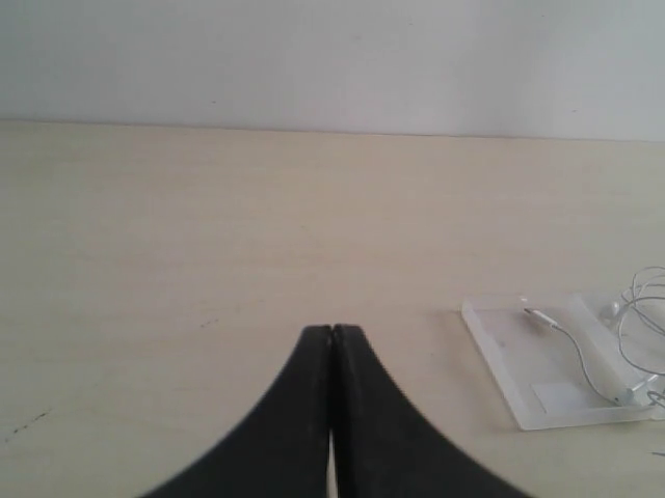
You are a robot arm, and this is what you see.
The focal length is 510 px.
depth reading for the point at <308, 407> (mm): 81
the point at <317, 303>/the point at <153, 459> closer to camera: point at <153, 459>
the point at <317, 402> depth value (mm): 83
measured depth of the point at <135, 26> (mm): 567
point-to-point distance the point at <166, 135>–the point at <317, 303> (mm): 334
